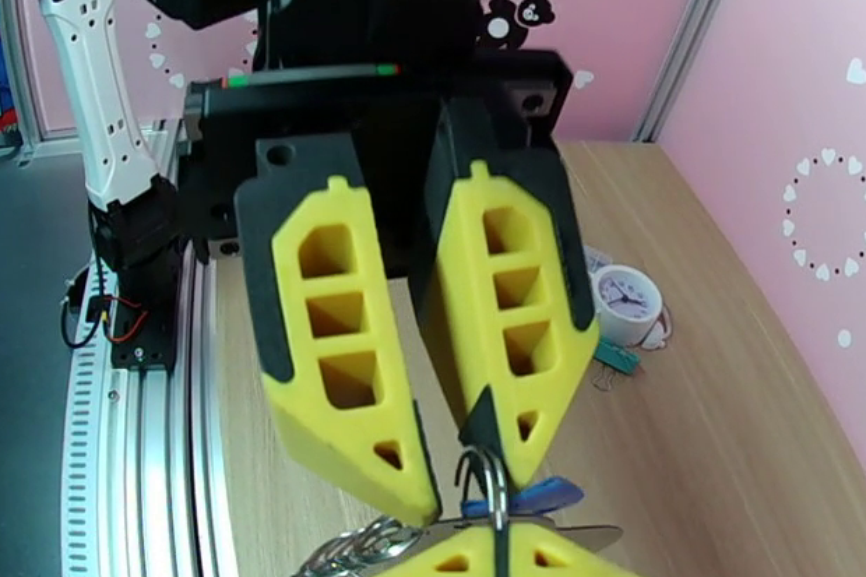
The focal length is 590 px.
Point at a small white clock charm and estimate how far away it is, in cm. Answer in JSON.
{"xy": [629, 301], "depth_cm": 65.5}
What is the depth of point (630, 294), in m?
0.662
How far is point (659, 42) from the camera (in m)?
0.913
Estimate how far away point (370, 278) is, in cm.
10.7
